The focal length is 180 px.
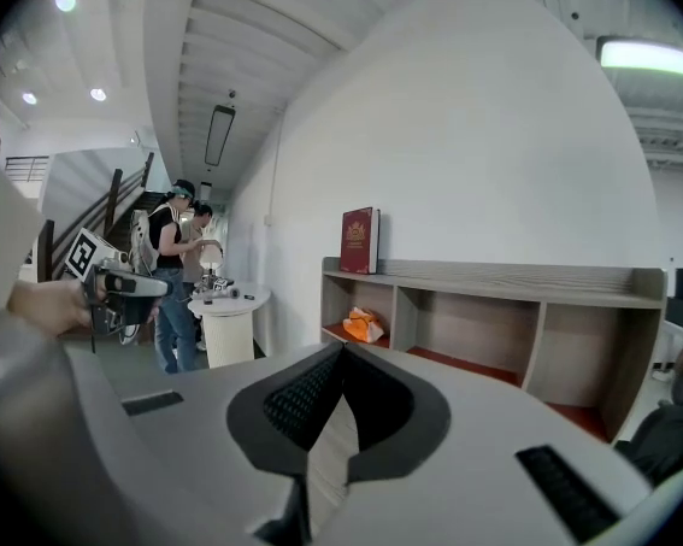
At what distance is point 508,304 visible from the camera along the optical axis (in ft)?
1.130

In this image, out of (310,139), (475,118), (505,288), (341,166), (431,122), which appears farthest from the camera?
(310,139)

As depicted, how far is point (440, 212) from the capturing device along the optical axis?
0.464m

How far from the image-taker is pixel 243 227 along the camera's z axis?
2385mm

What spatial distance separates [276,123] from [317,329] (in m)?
2.183

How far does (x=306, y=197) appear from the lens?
1027 millimetres

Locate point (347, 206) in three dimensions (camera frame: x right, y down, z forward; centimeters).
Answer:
(2.6, -29.0, 75.9)

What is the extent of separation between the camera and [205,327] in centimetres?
87.2

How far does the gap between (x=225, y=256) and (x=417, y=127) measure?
451.1 centimetres

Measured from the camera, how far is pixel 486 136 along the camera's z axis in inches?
13.14

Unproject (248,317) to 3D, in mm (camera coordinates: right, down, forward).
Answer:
(-542, 267, 996)

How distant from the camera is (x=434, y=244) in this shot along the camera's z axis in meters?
0.484

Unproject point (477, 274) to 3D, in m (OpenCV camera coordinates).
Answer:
(0.340, 0.008, 0.391)

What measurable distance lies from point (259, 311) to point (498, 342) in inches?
72.91

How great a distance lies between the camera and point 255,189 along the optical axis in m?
1.975

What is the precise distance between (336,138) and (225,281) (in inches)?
44.77

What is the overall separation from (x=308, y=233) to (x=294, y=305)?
47.1 cm

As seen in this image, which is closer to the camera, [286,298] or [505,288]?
[505,288]

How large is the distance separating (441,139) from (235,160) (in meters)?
3.318

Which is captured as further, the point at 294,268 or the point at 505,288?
the point at 294,268

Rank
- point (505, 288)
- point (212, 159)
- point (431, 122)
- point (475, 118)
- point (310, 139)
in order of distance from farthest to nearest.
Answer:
point (212, 159), point (310, 139), point (431, 122), point (475, 118), point (505, 288)

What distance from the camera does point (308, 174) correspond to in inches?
39.94

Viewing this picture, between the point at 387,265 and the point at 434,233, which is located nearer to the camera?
the point at 434,233
